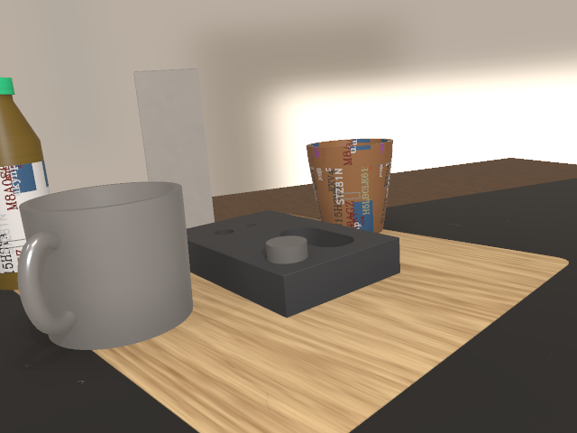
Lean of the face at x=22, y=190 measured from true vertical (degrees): 0
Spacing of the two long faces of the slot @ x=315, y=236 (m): 0.04
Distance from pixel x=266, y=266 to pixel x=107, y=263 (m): 0.10
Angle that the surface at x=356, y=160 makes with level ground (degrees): 85
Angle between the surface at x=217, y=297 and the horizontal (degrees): 0
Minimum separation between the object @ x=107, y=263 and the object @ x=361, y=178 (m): 0.17
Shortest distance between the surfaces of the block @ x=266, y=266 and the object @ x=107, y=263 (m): 0.03
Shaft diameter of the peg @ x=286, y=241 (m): 0.03
